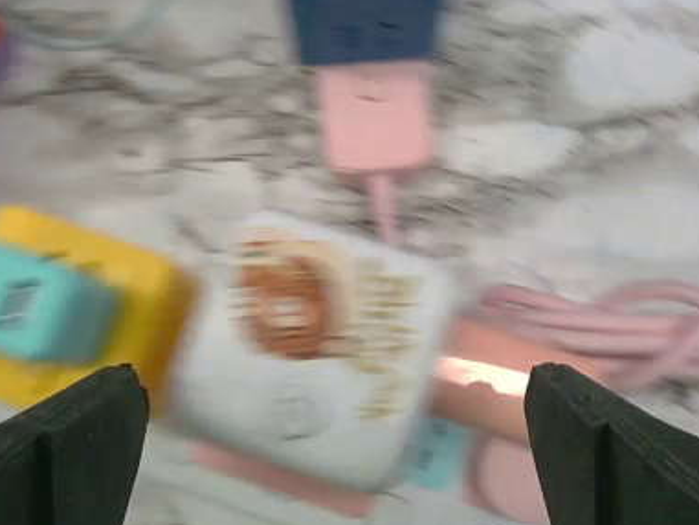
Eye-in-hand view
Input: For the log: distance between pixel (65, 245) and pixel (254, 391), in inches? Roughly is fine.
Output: 4 in
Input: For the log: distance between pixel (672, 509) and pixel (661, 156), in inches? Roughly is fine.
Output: 11 in
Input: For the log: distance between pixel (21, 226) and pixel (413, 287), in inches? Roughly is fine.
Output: 5 in
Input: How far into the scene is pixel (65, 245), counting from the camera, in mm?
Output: 224 mm
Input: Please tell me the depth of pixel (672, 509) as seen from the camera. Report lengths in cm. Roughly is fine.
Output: 8 cm
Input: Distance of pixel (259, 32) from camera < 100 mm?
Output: no
